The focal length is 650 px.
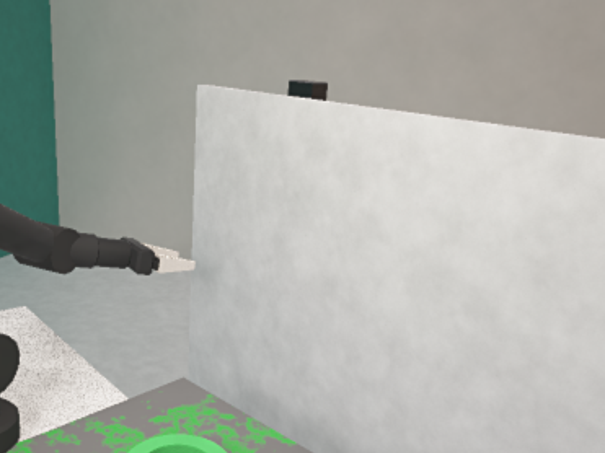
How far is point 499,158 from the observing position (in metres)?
0.79

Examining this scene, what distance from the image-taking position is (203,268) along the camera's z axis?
4.183 feet

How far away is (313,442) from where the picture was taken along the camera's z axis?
1.09m

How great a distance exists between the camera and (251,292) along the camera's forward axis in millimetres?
1167

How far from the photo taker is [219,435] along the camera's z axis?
746 millimetres

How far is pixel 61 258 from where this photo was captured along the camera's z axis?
0.91m

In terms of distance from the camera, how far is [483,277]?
820 millimetres

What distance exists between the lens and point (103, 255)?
964 millimetres

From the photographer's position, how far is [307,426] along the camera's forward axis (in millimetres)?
1095
